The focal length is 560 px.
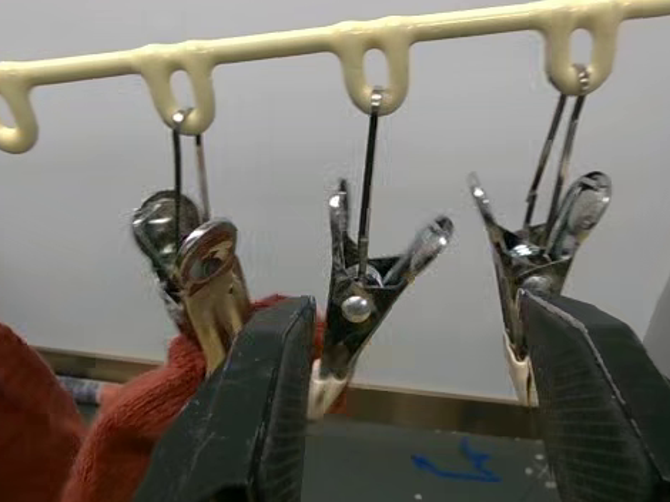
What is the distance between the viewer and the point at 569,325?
3.24 inches

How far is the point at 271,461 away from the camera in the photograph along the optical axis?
0.220ft

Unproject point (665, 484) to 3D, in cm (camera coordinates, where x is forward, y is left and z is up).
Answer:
(5.8, -3.6, -2.5)

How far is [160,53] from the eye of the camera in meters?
0.18

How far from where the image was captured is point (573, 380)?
0.258 feet

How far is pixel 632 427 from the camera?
0.06 meters

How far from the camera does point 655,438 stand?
61 mm

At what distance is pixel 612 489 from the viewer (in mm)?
66

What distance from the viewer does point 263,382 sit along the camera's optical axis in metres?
0.07

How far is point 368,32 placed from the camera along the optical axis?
0.17 metres
